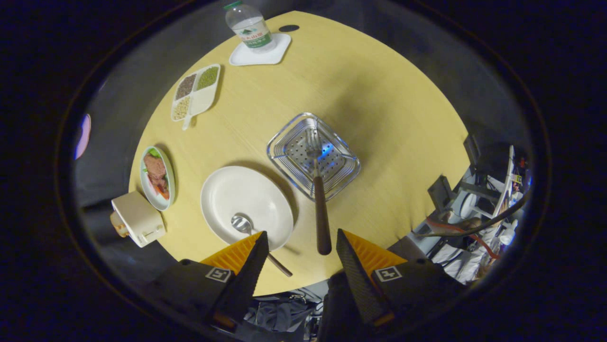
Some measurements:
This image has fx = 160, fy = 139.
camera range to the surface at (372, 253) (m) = 0.096
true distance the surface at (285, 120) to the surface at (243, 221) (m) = 0.239
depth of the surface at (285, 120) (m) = 0.268
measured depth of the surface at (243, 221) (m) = 0.285
